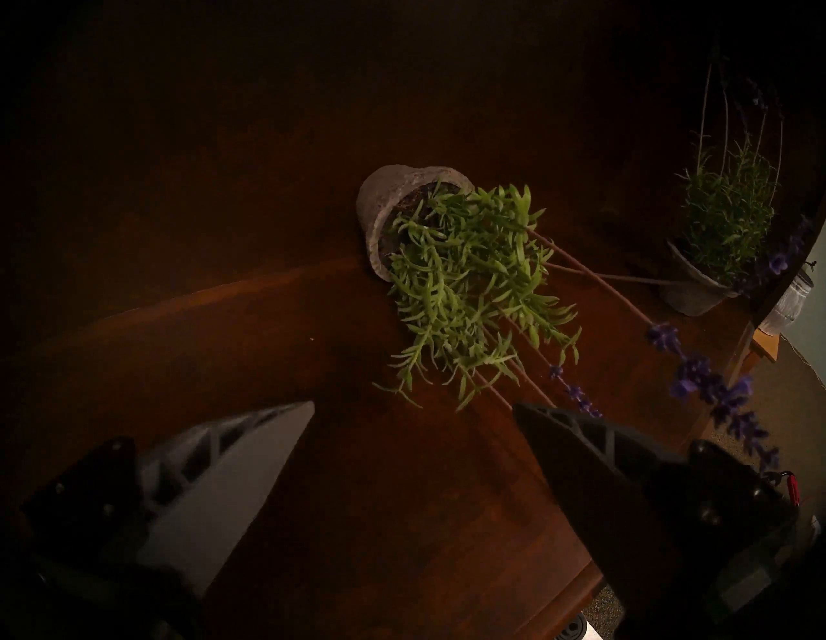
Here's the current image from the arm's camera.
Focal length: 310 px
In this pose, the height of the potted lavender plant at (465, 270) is 0.10m.
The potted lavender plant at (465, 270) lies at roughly 0.19m from the camera.
